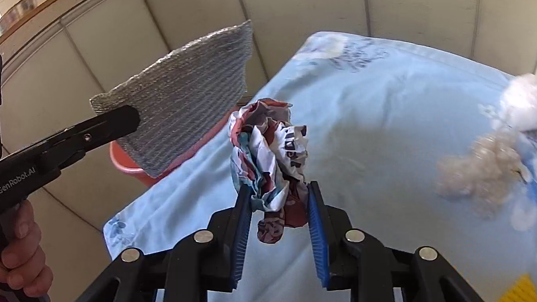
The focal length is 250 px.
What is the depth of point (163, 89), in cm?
15.6
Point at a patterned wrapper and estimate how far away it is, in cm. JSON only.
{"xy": [269, 154], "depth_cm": 11.2}
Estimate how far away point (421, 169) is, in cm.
19.5
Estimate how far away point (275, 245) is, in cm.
18.4
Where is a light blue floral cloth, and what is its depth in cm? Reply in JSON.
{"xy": [382, 109], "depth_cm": 25.6}
